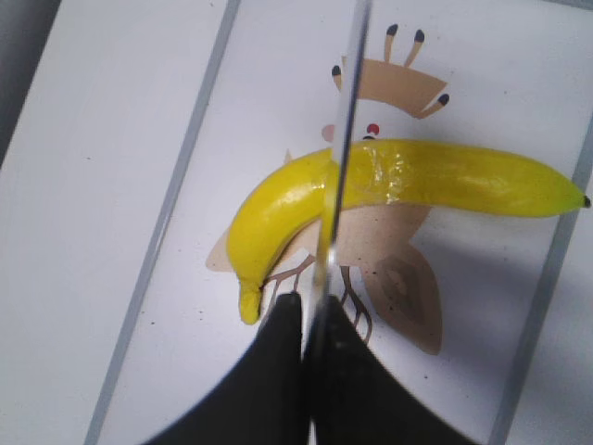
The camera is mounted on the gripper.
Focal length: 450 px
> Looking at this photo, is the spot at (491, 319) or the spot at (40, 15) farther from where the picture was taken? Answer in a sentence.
Depth comparison of the spot at (491, 319) and the spot at (40, 15): the farther is the spot at (40, 15).
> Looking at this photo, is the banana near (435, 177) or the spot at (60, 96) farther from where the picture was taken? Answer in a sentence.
Depth comparison of the banana near (435, 177) and the spot at (60, 96): the farther is the spot at (60, 96).
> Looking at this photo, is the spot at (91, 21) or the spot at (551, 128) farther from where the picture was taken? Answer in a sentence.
Depth comparison of the spot at (91, 21) and the spot at (551, 128): the farther is the spot at (91, 21).
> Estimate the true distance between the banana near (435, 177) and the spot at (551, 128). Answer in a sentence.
The distance from the banana near (435, 177) to the spot at (551, 128) is 7.6 cm.
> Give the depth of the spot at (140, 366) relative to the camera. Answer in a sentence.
The camera sees the spot at (140, 366) at a depth of 27.6 cm.
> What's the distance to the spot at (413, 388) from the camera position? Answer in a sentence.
Relative to the camera, the spot at (413, 388) sits at a depth of 24.5 cm.
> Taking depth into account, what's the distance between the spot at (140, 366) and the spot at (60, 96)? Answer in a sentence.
The vector from the spot at (140, 366) to the spot at (60, 96) has a length of 18.0 cm.
